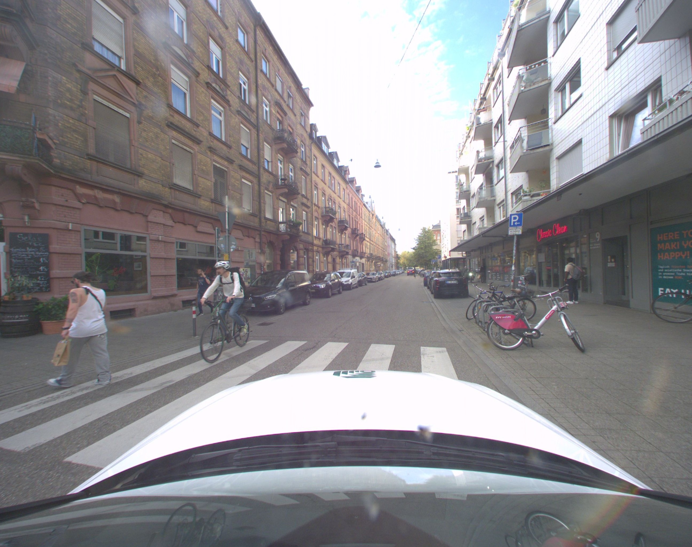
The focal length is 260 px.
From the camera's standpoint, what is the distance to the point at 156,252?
1033 centimetres

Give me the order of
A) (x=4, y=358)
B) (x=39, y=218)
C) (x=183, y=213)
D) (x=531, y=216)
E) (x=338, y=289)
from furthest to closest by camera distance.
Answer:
1. (x=338, y=289)
2. (x=183, y=213)
3. (x=531, y=216)
4. (x=39, y=218)
5. (x=4, y=358)

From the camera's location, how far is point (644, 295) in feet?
24.0

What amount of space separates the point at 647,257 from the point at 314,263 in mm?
23128

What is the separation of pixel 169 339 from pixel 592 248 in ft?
45.6

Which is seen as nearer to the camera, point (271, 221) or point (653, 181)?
point (653, 181)

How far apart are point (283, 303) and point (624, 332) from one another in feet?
33.0

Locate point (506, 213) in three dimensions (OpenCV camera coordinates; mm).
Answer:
(9743, -3640, 16258)

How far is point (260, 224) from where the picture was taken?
1763 cm

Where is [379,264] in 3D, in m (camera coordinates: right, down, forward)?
(7.87, -2.20, 71.69)

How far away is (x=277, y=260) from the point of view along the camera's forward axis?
64.0 feet

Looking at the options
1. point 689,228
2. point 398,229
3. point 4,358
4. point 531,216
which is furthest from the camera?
point 398,229

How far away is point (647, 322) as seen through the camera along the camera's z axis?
608cm

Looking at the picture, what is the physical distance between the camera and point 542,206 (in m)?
9.38

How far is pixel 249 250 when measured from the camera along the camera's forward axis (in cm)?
1635

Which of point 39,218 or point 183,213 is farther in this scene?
point 183,213

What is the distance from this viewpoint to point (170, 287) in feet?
36.0

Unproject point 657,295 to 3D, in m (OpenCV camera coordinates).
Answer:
(7.20, 0.54, 6.09)

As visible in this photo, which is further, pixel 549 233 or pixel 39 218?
pixel 549 233

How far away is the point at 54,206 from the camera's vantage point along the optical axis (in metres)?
7.45

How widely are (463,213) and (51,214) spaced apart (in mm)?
28401

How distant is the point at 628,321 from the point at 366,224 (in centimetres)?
5232

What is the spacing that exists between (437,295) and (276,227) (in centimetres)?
1248
